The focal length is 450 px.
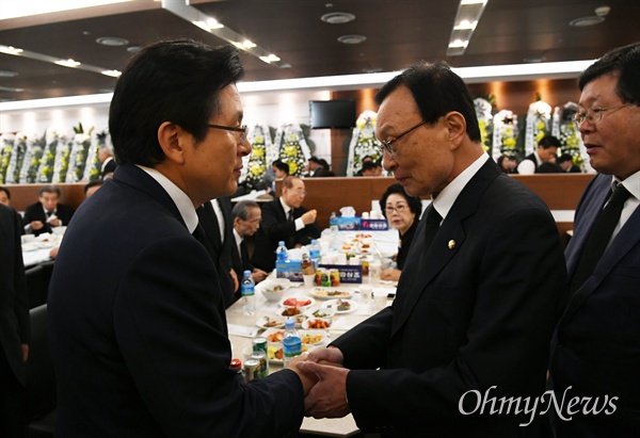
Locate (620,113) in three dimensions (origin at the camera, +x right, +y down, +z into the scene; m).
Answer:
(1.04, -0.36, 1.54)

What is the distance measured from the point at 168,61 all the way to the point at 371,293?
7.03 ft

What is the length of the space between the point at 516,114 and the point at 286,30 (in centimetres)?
774

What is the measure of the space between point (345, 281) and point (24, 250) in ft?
13.2

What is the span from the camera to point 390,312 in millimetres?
1601

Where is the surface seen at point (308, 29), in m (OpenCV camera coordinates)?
(-0.14, -2.43, 5.72)

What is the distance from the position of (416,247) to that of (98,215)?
0.94m

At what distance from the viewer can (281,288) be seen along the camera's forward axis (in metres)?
2.92

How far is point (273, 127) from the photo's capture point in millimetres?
12859

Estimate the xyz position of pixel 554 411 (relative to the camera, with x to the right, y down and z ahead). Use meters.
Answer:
(0.80, 0.66, 1.53)

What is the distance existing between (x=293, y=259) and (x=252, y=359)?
6.12 ft

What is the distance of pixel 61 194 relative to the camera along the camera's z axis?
7195mm

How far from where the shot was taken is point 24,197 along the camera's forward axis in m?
8.16

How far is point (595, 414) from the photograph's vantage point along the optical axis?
1402mm

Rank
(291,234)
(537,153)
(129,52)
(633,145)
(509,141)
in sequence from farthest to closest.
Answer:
(509,141) → (537,153) → (129,52) → (291,234) → (633,145)

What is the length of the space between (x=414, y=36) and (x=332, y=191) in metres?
2.47

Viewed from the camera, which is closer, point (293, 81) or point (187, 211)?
point (187, 211)

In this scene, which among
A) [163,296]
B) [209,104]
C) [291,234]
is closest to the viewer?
[163,296]

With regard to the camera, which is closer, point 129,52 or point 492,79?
point 129,52

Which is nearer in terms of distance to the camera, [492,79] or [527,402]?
[527,402]

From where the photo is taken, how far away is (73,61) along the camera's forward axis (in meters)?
7.37

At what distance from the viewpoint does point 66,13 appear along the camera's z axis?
492 centimetres

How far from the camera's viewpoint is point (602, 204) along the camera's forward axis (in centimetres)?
174
